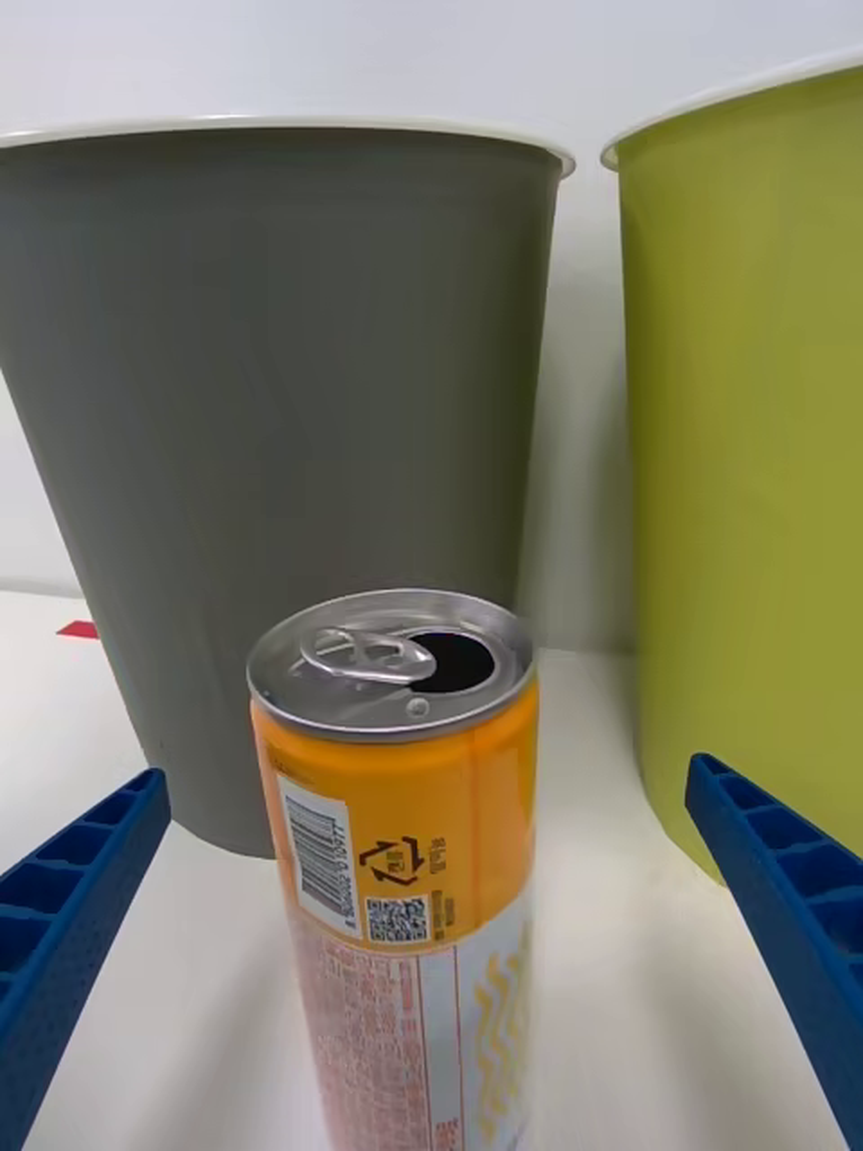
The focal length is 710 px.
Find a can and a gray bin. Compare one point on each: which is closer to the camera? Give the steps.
Can: pixel (400, 774), depth ≈ 11.0 cm
Gray bin: pixel (216, 392), depth ≈ 17.8 cm
Compare the depths: 11.0 < 17.8
Answer: can
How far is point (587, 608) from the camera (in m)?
0.393
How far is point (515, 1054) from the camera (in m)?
0.151
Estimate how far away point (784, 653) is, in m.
0.196
